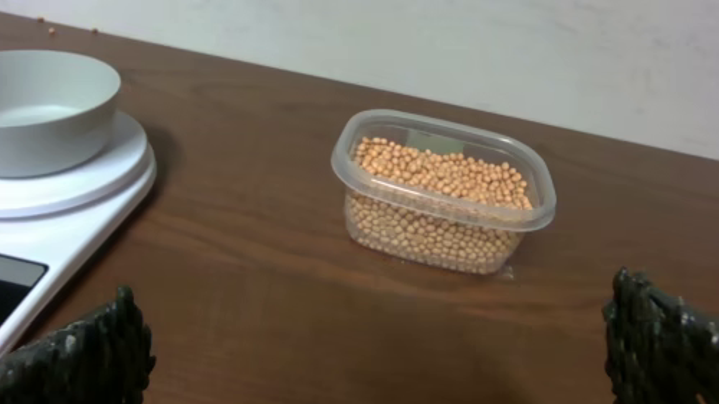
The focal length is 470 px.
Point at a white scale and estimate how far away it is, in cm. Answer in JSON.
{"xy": [7, 233], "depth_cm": 27.8}
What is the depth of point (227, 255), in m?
0.323
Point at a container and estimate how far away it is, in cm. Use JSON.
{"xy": [433, 229], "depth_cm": 31.6}
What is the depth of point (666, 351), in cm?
7.2
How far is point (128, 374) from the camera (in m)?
0.090
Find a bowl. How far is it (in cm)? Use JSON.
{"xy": [12, 108], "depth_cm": 34.9}
